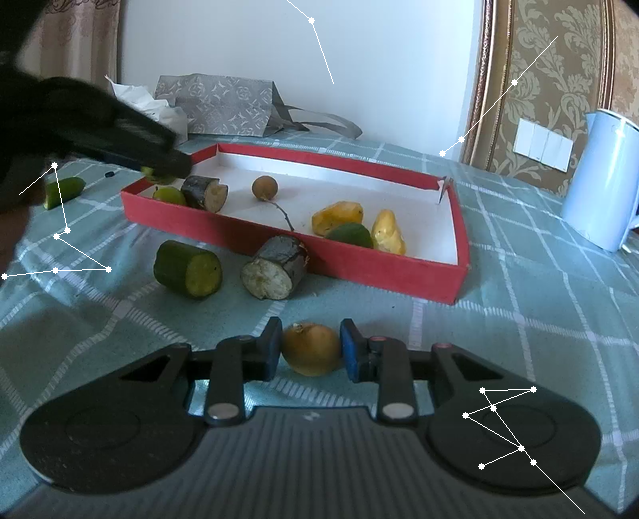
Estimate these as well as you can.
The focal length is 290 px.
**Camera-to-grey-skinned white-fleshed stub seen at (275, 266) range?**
about 18.2 cm

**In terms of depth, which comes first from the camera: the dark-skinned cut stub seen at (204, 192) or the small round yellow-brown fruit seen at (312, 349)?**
the small round yellow-brown fruit

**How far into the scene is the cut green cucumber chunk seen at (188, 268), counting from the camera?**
about 17.6 cm

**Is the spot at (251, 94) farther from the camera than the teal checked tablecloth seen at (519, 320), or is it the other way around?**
the spot at (251, 94)

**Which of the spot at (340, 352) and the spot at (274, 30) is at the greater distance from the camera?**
the spot at (274, 30)

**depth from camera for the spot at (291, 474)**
about 4.0 cm

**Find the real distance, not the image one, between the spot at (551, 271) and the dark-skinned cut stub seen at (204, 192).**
about 37.8 cm

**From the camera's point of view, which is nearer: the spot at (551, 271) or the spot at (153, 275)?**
the spot at (153, 275)

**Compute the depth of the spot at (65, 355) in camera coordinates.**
about 13.1 cm

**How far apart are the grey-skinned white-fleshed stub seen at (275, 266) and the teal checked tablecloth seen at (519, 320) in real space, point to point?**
about 19.5 cm

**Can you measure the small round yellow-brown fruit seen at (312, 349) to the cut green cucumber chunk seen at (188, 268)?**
about 9.8 cm

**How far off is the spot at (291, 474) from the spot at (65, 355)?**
about 17.8 cm

